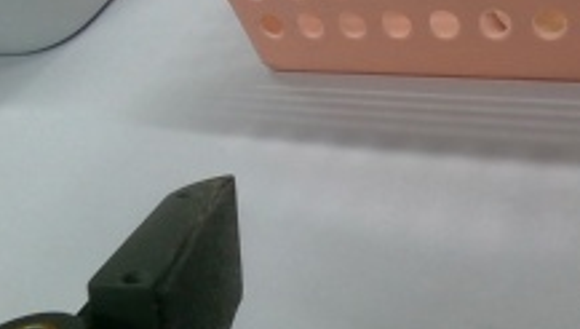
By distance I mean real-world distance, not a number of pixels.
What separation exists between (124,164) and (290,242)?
0.08 meters

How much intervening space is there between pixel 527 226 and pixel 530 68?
0.05 m

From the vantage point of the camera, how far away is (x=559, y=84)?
6.49 inches

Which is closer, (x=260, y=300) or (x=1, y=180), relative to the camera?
(x=260, y=300)

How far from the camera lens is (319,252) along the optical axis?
0.510 ft

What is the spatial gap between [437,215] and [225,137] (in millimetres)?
83

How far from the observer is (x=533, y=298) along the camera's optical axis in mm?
125

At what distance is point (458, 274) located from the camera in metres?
0.14

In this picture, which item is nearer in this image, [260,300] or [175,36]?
[260,300]

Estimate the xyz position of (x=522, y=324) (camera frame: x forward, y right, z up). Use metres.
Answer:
(0.122, 0.051, -0.036)

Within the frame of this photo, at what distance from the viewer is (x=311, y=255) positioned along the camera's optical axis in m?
0.16

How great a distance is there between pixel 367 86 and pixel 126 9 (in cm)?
15.2

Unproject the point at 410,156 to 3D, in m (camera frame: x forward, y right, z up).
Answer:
(0.167, 0.035, 0.002)

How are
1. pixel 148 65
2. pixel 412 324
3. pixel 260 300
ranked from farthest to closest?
pixel 148 65
pixel 260 300
pixel 412 324

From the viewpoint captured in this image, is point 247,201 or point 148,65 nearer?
point 247,201

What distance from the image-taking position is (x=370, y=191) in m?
0.16

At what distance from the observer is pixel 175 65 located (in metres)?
0.24

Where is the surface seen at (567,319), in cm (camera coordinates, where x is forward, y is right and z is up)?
(11.9, 6.1, -3.4)

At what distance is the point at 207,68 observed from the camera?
0.24 meters

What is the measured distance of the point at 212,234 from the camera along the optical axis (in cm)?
9.3

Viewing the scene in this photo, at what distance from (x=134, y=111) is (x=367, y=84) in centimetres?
9.2

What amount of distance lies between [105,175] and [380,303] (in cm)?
11.5

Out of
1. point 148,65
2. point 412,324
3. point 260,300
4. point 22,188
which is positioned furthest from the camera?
point 148,65
